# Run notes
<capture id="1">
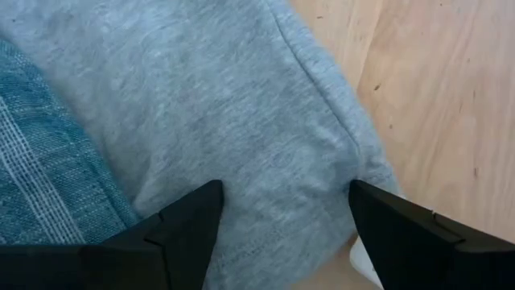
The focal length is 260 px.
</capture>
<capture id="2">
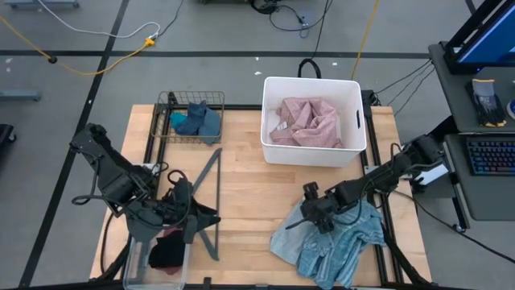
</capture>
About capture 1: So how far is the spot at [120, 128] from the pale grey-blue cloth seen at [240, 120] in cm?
4.9

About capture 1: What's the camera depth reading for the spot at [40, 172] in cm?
8.0

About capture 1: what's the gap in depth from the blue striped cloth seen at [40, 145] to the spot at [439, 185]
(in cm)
4.6

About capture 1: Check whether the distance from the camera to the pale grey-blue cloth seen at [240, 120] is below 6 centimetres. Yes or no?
no

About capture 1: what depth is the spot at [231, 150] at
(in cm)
10.9

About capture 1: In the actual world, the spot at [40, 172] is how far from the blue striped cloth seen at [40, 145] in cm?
0.9

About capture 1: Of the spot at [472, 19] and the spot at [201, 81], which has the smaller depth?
spot at [201, 81]

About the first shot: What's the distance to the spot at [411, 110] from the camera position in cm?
12.6

